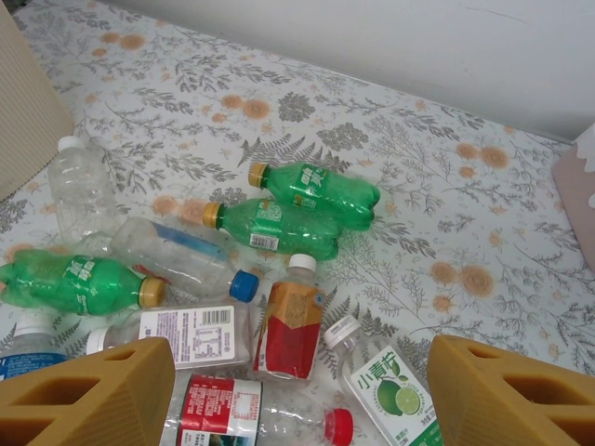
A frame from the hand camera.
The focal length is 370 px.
Question: Would moving the red-labelled white-capped bottle at [290, 325] rightward in the camera view bring it horizontally closer to the lime-labelled bottle at [386, 390]? Return JSON.
Answer: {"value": "yes"}

Question: To slide the lime-labelled bottle at [386, 390] toward the red-labelled white-capped bottle at [290, 325], which way do I push it, left or right, from the camera's view? Return JSON.
Answer: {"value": "left"}

